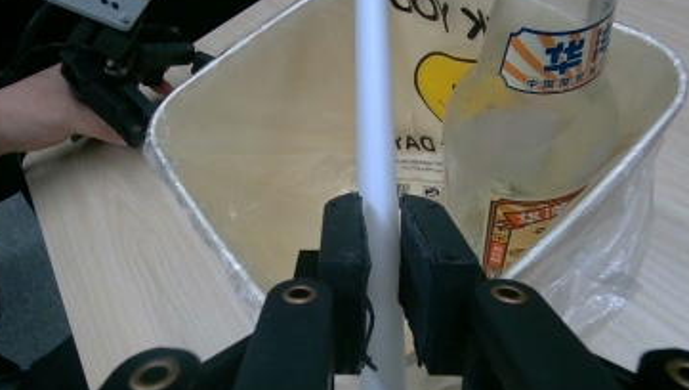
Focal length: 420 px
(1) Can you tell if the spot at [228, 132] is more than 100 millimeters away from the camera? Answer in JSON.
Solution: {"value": true}
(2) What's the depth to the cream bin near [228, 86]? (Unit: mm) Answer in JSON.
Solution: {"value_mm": 201}
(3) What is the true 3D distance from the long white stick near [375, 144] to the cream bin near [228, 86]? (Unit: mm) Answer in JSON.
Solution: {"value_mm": 119}
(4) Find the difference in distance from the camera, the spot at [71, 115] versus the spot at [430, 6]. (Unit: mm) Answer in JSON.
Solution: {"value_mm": 122}
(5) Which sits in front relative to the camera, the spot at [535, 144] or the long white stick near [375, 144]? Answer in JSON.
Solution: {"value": "long white stick near [375, 144]"}
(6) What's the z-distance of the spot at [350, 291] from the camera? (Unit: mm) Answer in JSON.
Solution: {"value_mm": 75}
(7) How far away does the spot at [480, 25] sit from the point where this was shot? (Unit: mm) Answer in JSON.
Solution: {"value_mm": 197}
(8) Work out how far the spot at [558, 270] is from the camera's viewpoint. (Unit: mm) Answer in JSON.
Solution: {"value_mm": 160}
